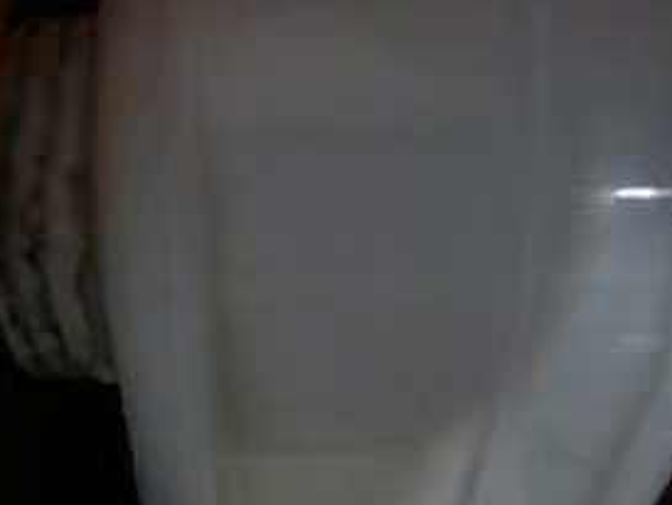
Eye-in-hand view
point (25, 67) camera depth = 0.06 meters
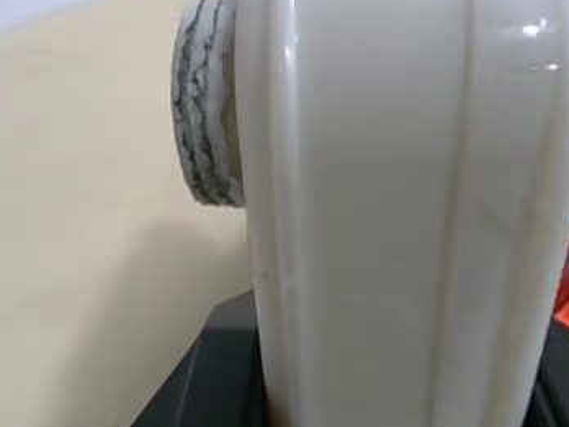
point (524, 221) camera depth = 0.06 meters
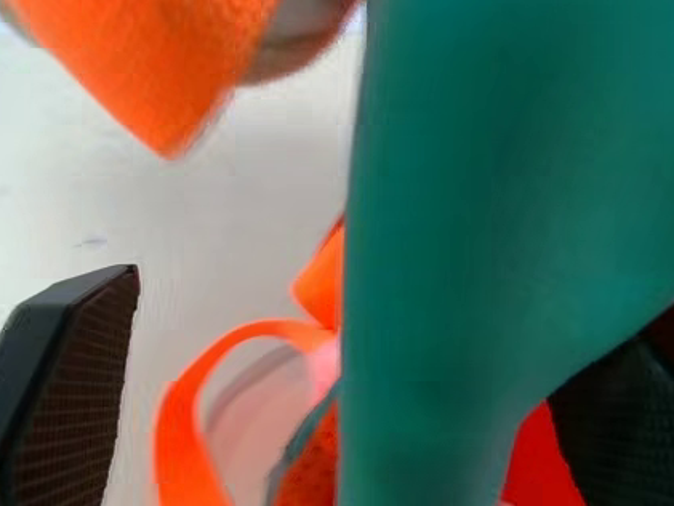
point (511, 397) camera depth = 0.08 meters
